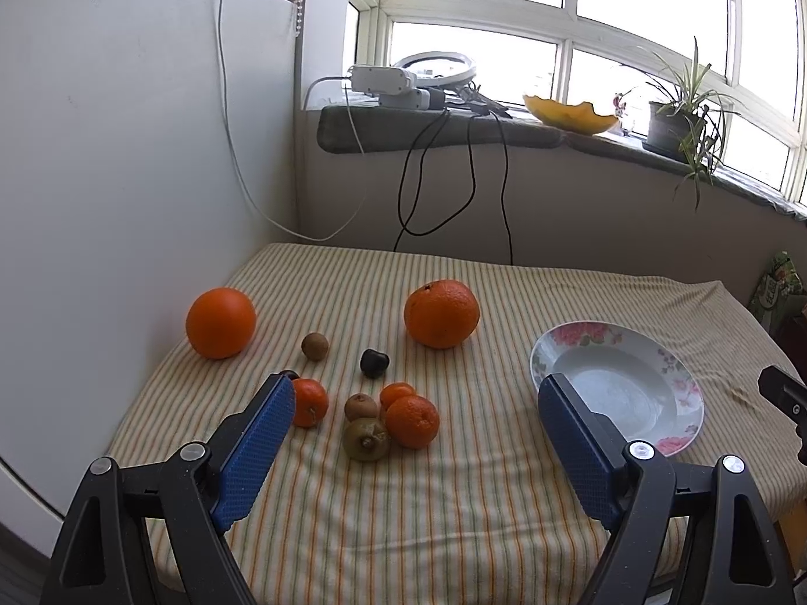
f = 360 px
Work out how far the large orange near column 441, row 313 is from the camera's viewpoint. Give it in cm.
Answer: 32.1 cm
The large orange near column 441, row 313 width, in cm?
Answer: 7.0 cm
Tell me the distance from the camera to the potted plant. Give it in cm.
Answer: 47.4 cm
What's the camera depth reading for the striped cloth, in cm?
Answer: 18.2 cm
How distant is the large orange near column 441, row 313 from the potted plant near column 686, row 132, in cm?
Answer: 58.6 cm
